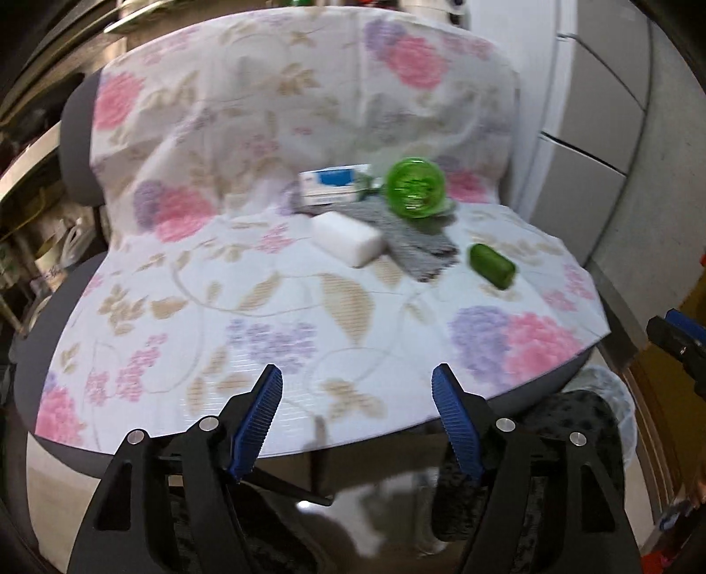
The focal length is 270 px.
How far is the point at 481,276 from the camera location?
0.28 meters

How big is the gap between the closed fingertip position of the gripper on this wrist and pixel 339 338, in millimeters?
82

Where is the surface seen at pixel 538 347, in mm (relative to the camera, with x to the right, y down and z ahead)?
(173, 44, 214)

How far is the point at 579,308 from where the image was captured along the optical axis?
0.24 m

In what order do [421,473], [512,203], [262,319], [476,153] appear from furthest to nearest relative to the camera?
[512,203]
[421,473]
[476,153]
[262,319]

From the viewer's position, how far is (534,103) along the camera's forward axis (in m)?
0.39

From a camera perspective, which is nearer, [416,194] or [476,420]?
[476,420]

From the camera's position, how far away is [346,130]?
355 millimetres

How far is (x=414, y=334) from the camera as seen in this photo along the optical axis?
0.722ft

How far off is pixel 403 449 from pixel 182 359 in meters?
0.55

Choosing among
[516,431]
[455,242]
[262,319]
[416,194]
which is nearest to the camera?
[516,431]

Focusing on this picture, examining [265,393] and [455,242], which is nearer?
[265,393]

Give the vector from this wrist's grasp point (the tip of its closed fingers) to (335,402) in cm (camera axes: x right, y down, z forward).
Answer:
(-1.4, 3.6, 5.0)

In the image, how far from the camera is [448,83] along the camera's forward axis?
0.33m

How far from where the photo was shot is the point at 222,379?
0.589ft

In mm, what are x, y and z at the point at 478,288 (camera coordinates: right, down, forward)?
(129, -13, 267)

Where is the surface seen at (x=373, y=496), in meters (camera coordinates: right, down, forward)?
(0.040, 0.430, 0.488)

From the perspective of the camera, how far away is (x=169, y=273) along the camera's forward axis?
0.892 ft

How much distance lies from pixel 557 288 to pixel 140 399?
0.45 metres

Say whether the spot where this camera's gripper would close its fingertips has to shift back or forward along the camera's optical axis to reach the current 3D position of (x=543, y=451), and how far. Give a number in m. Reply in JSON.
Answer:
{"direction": "back", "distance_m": 0.071}

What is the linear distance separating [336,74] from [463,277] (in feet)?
1.11

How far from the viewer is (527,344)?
0.22m

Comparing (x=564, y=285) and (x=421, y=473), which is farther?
(x=421, y=473)

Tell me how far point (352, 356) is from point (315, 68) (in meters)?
0.39

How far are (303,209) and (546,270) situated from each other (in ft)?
1.10

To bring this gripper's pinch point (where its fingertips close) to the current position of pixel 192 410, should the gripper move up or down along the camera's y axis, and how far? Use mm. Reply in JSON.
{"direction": "down", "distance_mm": 45}

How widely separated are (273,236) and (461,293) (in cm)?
22.6
